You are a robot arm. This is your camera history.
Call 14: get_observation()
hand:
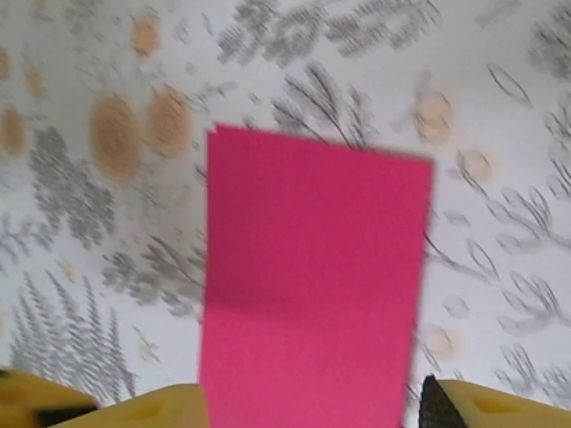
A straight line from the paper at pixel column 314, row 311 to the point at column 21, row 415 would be 0.099m long.
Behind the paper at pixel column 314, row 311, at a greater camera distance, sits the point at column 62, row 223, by 0.110m.
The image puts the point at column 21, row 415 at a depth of 0.174m.
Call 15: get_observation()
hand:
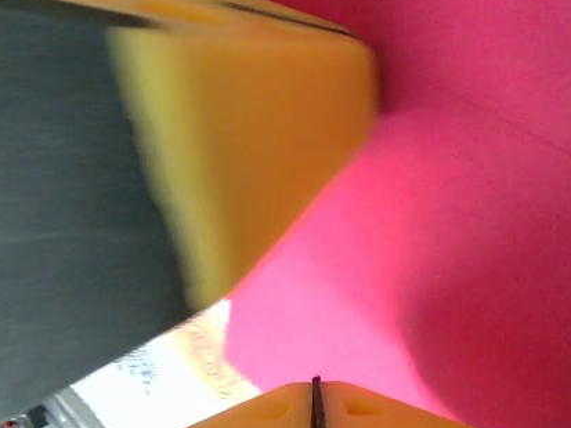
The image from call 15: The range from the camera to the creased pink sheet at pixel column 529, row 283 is 0.078m.
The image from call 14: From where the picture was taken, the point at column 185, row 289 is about 0.240m away.
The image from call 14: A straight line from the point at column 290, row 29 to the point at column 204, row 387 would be 0.158m long.
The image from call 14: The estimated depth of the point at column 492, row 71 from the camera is 0.136m.
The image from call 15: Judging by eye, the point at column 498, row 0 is 0.066m from the camera.
